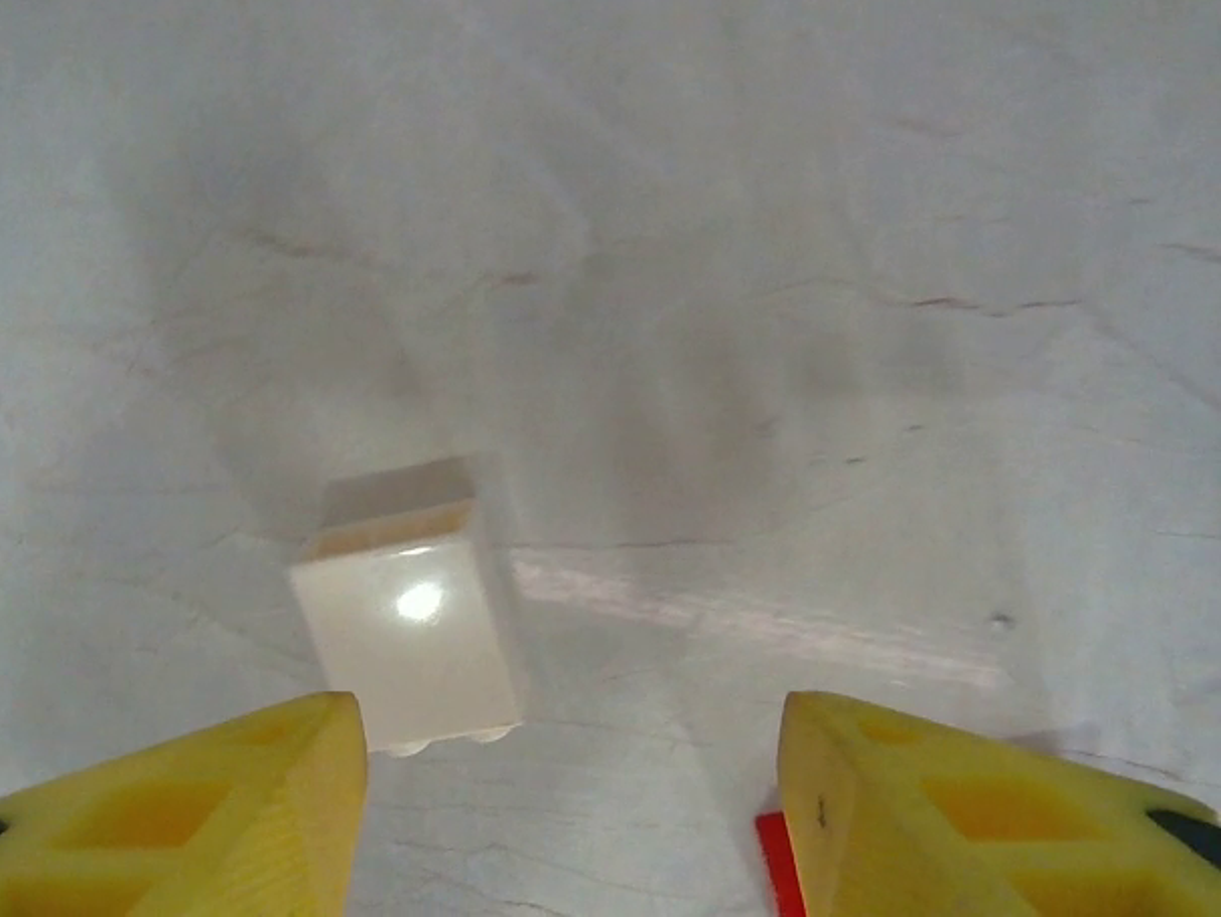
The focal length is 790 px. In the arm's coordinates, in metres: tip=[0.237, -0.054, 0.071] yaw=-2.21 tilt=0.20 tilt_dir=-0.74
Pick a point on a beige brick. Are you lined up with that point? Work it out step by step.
Beige brick: at (412, 635)
Going straight down, the gripper lands at: (562, 550)
Error right in the image ≈ -0.026 m
Error up in the image ≈ -0.010 m
Image right, in the arm's axes = (cos(yaw), sin(yaw)) = (cos(-2.21), sin(-2.21)) = (-0.597, -0.803)
Image up, in the arm's axes = (-sin(yaw), cos(yaw)) = (0.803, -0.597)
Move = error right * image right + error up * image up = -0.026 * (-0.597, -0.803) + (-0.010) * (0.803, -0.597) = (0.007, 0.027) m
Goal = tip + move = (0.237, -0.054) + (0.007, 0.027) = (0.244, -0.027) m
Length of the move = sqrt(0.007^2 + 0.027^2) = 0.028 m
Lined up (within 0.02 m)? 0.028 >= 0.02, so no
